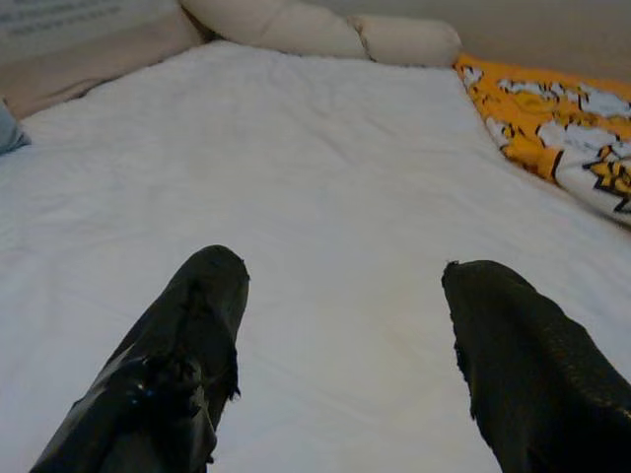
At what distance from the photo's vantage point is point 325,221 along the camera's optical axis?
455mm

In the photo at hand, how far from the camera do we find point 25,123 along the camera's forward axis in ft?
1.949

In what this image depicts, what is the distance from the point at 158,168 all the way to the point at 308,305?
0.301m

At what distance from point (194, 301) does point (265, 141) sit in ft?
1.849

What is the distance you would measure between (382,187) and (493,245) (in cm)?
15.8

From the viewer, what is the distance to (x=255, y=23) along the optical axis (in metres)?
1.051

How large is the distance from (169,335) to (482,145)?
0.699 m

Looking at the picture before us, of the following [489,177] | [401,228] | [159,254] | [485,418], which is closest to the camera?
[485,418]

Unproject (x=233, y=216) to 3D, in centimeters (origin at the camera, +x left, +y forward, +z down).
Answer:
(8.9, 44.7, -1.9)

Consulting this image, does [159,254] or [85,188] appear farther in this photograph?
[85,188]

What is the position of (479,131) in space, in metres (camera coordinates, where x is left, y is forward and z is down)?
(-0.303, 0.723, -0.184)

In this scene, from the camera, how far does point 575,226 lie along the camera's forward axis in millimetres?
489

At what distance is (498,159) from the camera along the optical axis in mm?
630

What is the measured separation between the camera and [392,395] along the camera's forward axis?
0.937ft

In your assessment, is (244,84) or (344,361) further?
(244,84)

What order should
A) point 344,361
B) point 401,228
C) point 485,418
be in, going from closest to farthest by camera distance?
point 485,418
point 344,361
point 401,228

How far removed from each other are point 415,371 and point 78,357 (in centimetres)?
24.9

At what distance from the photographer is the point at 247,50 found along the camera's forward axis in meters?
1.041

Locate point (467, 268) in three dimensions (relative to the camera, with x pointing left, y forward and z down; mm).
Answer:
(-38, 97, 9)

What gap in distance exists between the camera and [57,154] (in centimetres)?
52.7

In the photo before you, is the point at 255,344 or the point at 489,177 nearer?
the point at 255,344

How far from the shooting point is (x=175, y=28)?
1.006 m

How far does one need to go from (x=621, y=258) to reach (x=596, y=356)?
48.6 centimetres
